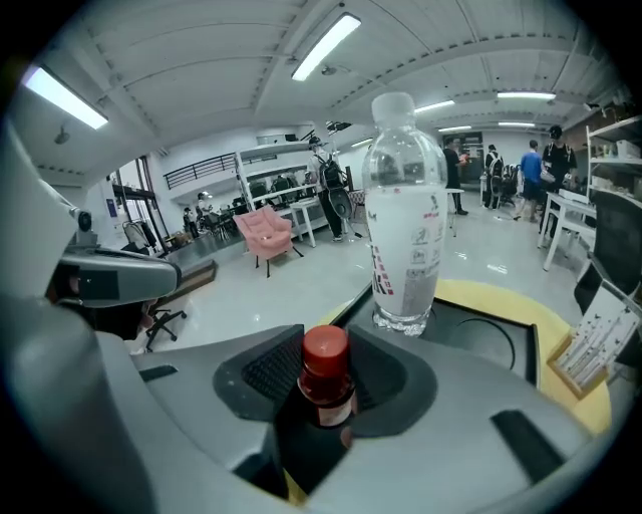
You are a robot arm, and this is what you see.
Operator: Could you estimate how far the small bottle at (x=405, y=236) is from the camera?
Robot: About 3.7 in.
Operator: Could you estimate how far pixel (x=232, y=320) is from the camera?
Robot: About 54.9 in.
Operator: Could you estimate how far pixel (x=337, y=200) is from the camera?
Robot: About 85.7 in.
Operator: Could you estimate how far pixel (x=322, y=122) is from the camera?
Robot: About 125.4 in.
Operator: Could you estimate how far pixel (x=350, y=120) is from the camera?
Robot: About 140.0 in.
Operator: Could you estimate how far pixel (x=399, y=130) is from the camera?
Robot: About 3.2 in.
